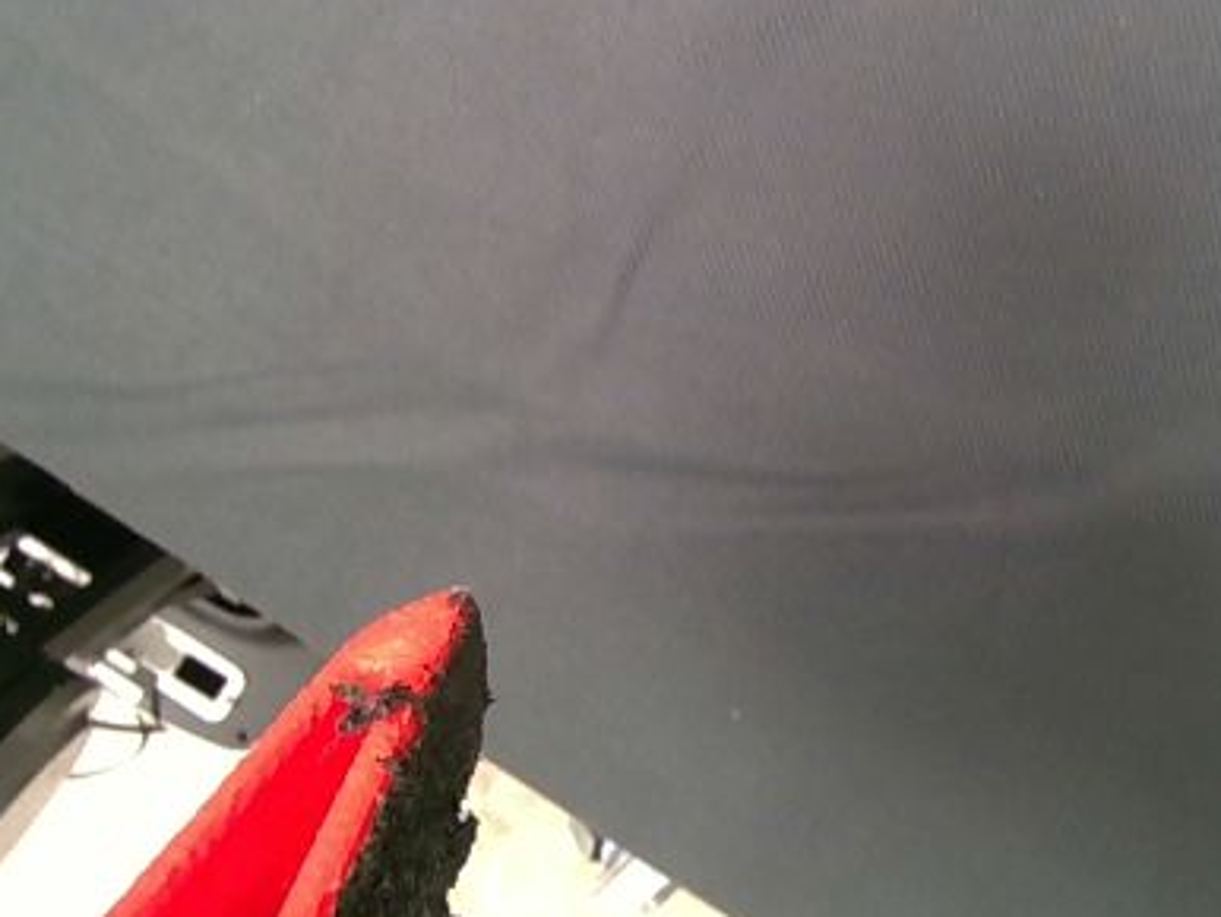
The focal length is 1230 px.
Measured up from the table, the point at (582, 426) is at 0.0 cm.
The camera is 18.0 cm above the table.
